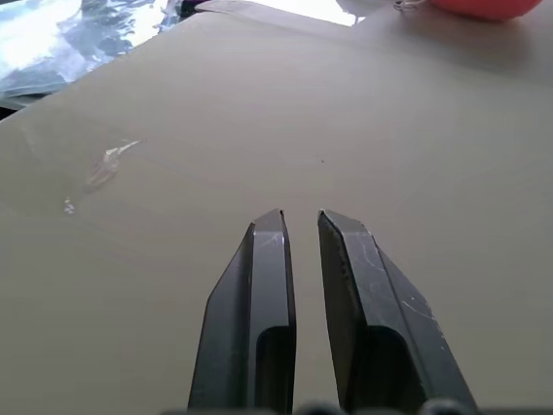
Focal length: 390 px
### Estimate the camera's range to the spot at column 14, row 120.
approx. 18.7cm

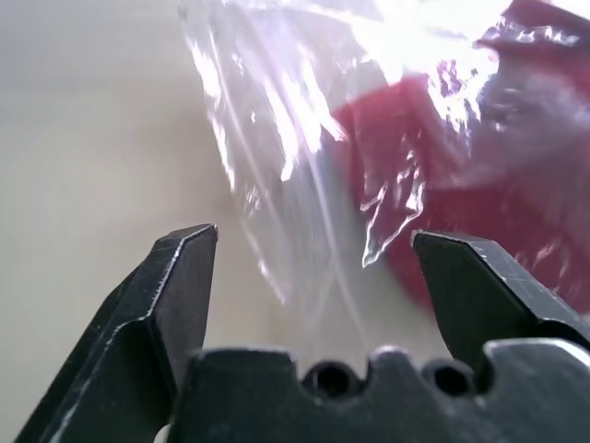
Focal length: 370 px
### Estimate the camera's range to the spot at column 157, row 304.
approx. 6.1cm

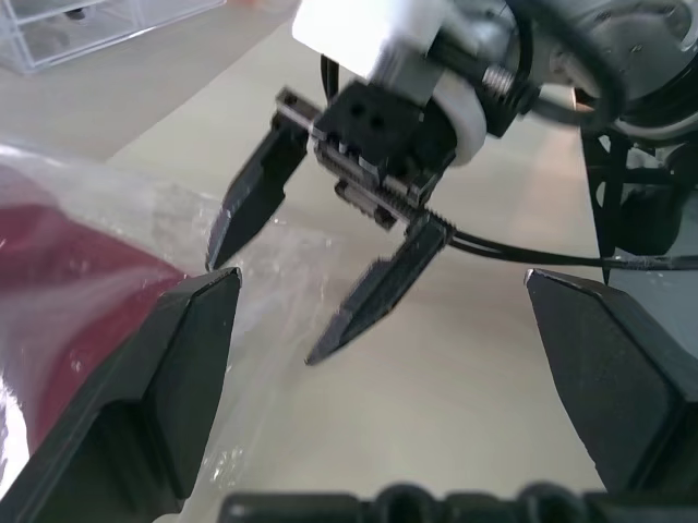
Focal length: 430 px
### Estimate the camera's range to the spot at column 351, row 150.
approx. 16.3cm

